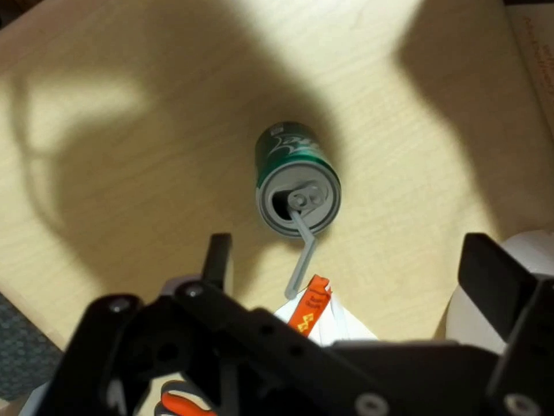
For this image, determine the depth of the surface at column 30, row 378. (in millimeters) Roughly 835 mm
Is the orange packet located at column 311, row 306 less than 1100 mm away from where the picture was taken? Yes
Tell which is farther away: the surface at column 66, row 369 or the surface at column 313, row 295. The surface at column 313, row 295
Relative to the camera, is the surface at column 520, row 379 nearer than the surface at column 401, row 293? Yes
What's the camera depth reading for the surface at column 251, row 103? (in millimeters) Roughly 348 mm
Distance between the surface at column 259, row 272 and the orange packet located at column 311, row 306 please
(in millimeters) Roughly 64 mm
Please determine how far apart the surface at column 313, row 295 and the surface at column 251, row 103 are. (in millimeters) Roughly 196 mm
